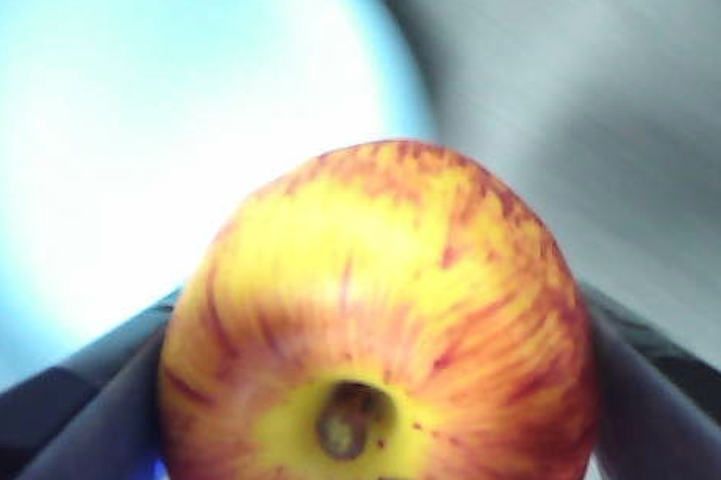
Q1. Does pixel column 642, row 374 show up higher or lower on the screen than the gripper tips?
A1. Lower.

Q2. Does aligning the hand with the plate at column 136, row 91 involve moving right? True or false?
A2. False.

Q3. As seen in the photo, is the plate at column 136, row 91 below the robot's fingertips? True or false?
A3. False.

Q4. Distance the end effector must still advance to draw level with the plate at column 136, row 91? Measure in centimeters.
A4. Around 14 centimeters.

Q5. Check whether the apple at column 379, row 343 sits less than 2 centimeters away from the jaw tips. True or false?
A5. False.

